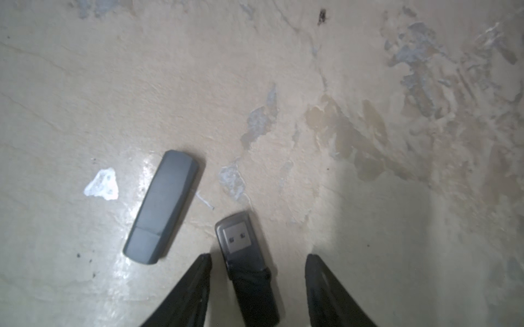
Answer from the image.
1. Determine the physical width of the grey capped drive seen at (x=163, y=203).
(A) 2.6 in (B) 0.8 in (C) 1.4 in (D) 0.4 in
B
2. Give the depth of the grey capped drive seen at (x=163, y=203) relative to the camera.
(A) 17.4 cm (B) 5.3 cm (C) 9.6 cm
C
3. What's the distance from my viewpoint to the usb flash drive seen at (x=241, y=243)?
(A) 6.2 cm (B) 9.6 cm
B
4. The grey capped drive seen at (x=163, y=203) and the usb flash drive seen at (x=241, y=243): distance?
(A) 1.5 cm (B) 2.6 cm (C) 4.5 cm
C
